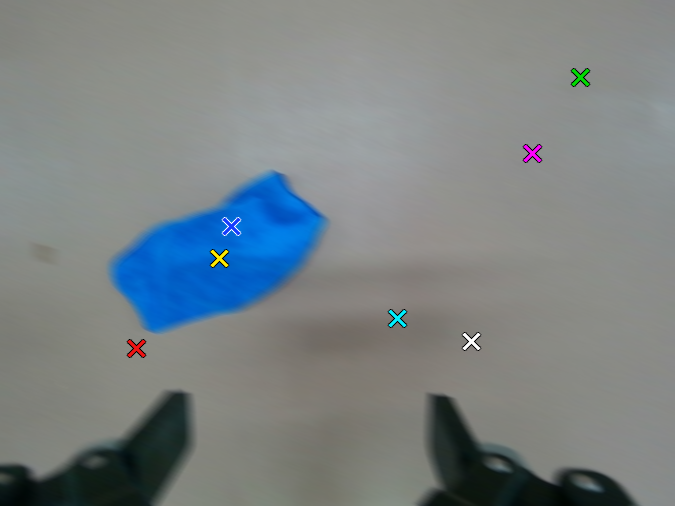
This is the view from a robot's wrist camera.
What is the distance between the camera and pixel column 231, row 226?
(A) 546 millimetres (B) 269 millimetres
A
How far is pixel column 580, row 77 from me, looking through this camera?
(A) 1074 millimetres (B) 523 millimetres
B
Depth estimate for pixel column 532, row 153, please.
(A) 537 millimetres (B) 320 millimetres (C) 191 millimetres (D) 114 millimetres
A
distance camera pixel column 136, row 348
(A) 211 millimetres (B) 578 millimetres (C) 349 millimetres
B
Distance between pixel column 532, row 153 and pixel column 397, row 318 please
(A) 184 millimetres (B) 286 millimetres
B
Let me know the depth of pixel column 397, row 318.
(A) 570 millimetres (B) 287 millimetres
A
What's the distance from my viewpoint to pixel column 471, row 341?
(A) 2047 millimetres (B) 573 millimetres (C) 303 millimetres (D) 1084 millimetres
B
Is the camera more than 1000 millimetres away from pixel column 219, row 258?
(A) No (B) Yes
A
